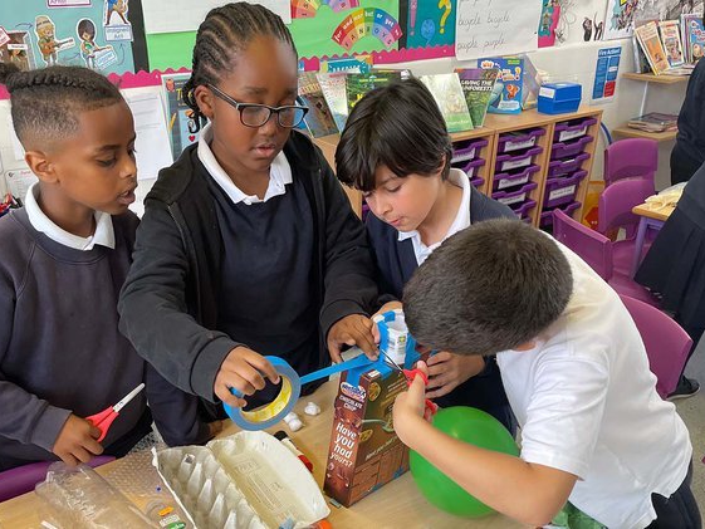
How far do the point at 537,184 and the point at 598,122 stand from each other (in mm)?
524

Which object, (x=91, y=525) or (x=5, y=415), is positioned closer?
(x=91, y=525)

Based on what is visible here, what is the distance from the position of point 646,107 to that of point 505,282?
13.9 feet

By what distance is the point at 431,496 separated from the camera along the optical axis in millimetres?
964

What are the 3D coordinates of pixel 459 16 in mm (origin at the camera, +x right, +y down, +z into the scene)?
(521, -1211, 3140)

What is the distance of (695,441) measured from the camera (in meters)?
2.30

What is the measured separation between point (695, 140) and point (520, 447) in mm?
2992

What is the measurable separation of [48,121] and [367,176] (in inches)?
21.7

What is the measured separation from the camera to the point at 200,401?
44.5 inches

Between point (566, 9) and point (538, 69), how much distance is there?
15.7 inches

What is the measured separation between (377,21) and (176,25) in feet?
3.16

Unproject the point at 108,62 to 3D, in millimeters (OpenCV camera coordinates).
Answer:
(-845, -701, 2173)

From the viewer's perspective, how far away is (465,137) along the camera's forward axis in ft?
9.61

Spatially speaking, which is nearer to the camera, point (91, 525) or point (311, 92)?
point (91, 525)

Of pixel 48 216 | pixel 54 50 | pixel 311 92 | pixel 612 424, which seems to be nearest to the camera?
pixel 612 424

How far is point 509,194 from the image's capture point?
330 cm

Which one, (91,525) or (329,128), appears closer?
(91,525)

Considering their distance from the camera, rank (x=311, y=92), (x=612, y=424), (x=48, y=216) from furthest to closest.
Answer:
(x=311, y=92)
(x=48, y=216)
(x=612, y=424)

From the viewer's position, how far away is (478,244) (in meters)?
0.81

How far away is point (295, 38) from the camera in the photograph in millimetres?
2608

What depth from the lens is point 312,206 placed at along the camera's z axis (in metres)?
1.20

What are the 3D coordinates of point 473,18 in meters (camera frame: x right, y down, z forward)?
(0.60, -1.22, 3.20)

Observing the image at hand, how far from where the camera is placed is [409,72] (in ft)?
8.97
